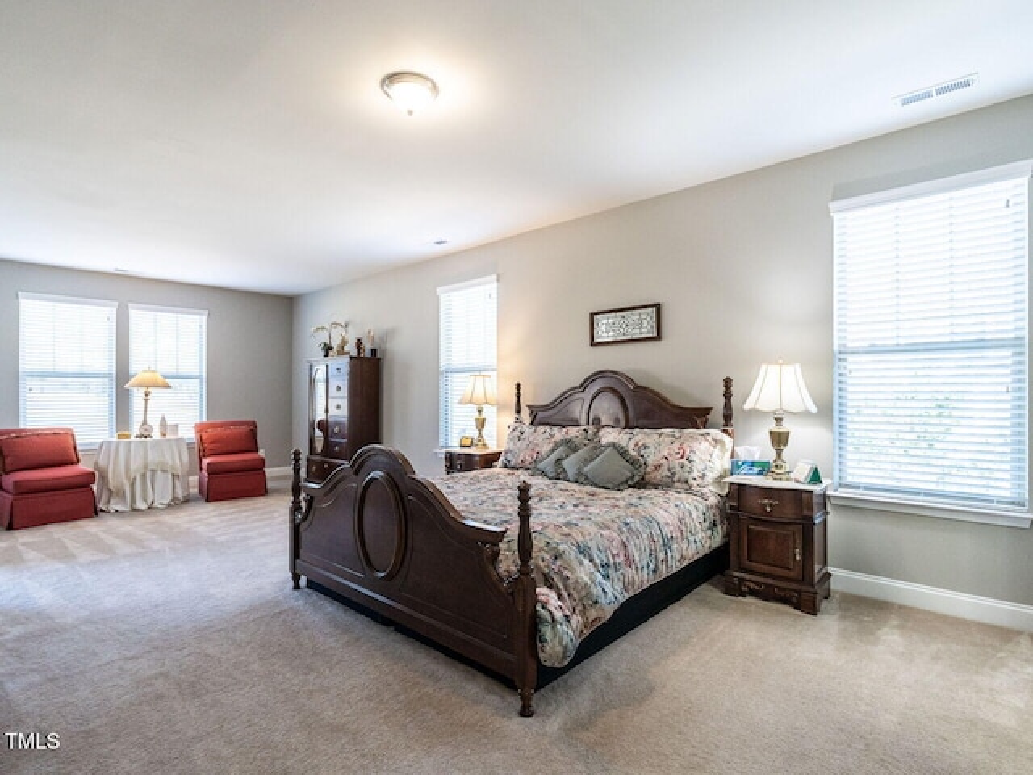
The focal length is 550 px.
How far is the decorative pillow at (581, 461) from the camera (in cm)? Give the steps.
Opposite edges: (598, 442), (568, 480)
Real size ≈ 33.7 cm
Apparent size = √((598 - 568)² + (480 - 442)²) = 48 px
Depth = focal length · real size / apparent size = 550 · 33.7 / 48 = 386.1 cm
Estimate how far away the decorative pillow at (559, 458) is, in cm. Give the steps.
Opposite edges: (571, 437), (553, 479)
Real size ≈ 32.8 cm
Apparent size = √((571 - 553)² + (479 - 437)²) = 46 px
Depth = focal length · real size / apparent size = 550 · 32.8 / 46 = 392.2 cm
